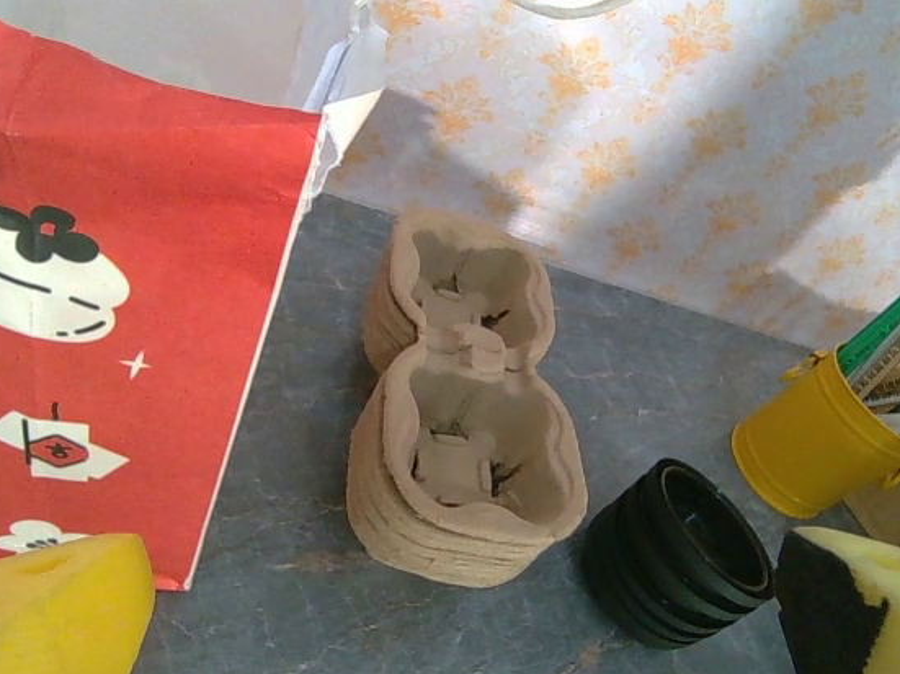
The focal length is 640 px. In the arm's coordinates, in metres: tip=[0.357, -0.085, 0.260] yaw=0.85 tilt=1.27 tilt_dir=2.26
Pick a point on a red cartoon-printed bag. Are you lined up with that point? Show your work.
Red cartoon-printed bag: pixel (100, 260)
Spot straight below the gripper: below the picture
Error right in the picture: about -0.074 m
Error up in the picture: about 0.074 m
Picture right, in the arm's axes = (cos(yaw), sin(yaw)) = (cos(0.85), sin(0.85)) = (0.660, 0.751)
Picture up, in the arm's axes = (-sin(yaw), cos(yaw)) = (-0.751, 0.660)
Move = error right * picture right + error up * picture up = -0.074 * (0.660, 0.751) + 0.074 * (-0.751, 0.660) = (-0.104, -0.007) m
Target = tip + move = (0.357, -0.085) + (-0.104, -0.007) = (0.253, -0.092) m
Distance to move = sqrt((-0.104)^2 + (-0.007)^2) = 0.104 m
Lined up (within 0.02 m)? 0.104 >= 0.02, so no
